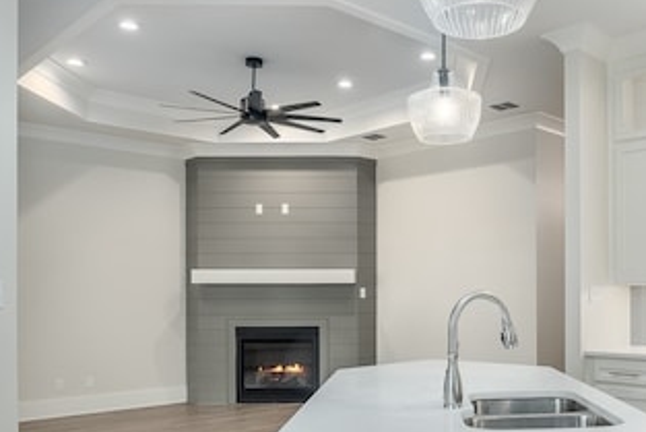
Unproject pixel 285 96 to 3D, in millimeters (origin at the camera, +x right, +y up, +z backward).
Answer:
(-296, 1088, -6442)

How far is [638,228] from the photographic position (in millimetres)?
3918

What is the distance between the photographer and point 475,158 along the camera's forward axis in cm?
668

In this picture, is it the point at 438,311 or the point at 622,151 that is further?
the point at 438,311

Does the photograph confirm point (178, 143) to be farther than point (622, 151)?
Yes

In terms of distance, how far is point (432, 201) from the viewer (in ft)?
23.1

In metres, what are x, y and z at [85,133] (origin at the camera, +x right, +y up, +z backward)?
(-2.28, 0.77, -7.20)

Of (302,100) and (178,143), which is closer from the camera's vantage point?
(302,100)

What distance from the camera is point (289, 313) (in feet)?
24.4

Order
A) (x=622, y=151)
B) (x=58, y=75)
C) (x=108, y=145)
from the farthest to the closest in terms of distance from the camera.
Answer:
(x=108, y=145) > (x=58, y=75) > (x=622, y=151)

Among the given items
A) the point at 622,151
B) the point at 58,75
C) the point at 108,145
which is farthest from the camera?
the point at 108,145

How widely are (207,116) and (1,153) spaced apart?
4347mm

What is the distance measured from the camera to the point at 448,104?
120 inches

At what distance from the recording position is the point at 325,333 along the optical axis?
733 centimetres

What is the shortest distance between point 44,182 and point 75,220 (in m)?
0.44

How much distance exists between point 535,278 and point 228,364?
3532mm

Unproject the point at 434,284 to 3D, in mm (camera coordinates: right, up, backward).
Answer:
(1215, -739, -6939)

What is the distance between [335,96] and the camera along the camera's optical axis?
647cm

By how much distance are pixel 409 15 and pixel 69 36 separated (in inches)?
85.0

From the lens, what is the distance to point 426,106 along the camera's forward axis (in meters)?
3.10

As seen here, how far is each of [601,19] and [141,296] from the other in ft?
17.9

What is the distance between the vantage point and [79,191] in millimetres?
7199

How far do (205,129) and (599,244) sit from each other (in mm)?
4716
